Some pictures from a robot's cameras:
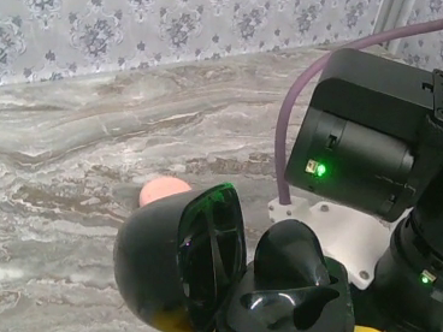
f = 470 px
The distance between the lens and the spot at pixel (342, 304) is 7.4cm.
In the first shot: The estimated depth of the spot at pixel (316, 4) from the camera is 77.5cm.
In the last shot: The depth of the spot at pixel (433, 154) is 19.3cm.
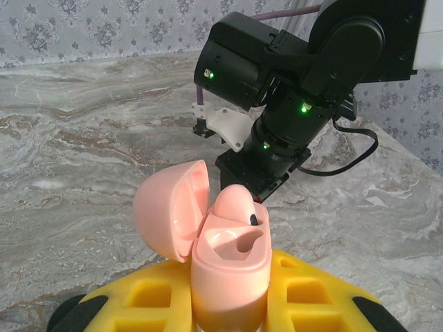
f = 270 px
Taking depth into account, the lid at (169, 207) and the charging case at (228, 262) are 1.9cm apart.
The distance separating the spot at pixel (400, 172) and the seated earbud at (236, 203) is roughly 58.6cm.
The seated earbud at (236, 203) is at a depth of 8.2cm.
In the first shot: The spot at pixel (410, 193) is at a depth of 20.3cm.
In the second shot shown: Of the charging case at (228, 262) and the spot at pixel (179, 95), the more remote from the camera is the spot at pixel (179, 95).
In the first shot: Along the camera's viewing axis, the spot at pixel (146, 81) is 61.7cm out.
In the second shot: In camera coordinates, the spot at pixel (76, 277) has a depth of 27.6cm.
